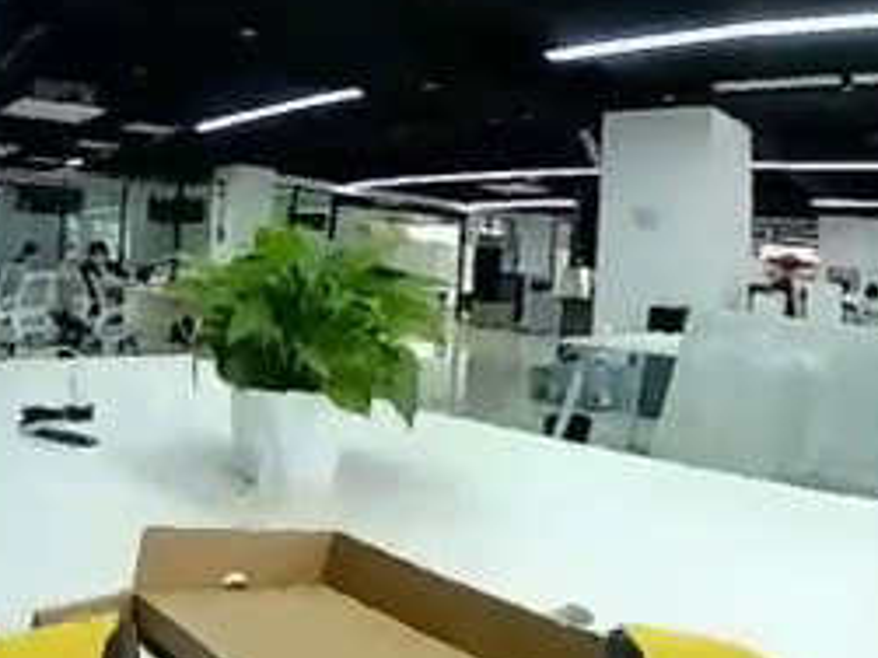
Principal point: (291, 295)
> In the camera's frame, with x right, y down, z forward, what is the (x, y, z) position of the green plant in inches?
-2.2, 0.7, 34.5
